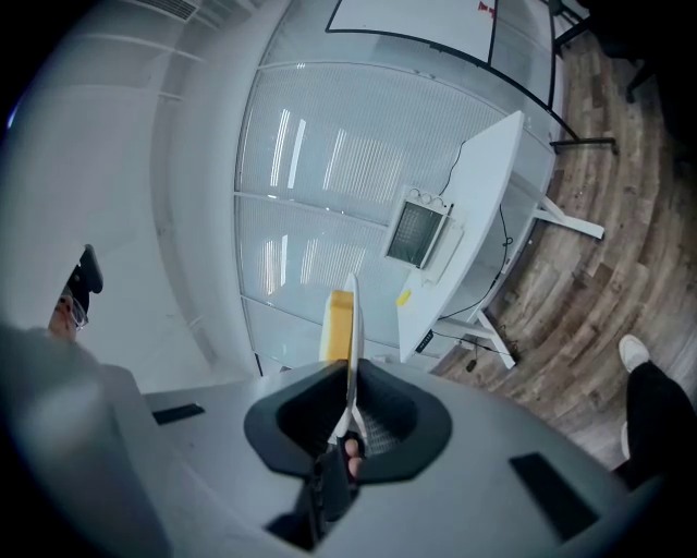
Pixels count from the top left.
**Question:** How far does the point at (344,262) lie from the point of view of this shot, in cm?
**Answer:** 127.9

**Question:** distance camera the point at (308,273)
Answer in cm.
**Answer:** 138.1

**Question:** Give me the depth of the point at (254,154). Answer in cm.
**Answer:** 99.7

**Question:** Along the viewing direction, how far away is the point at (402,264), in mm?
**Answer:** 931

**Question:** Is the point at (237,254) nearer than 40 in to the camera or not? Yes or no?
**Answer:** no

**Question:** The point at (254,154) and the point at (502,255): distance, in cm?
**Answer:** 209.3

